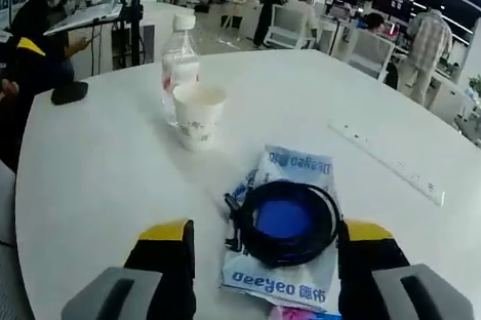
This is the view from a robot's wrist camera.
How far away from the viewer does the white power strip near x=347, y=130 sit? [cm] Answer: 43.6 centimetres
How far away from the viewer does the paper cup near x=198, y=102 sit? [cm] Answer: 26.8 centimetres
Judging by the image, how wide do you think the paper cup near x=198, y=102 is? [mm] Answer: 59 millimetres
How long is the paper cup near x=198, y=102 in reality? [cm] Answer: 9.1 centimetres
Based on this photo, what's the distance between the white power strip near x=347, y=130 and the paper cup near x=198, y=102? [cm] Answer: 31.1 centimetres
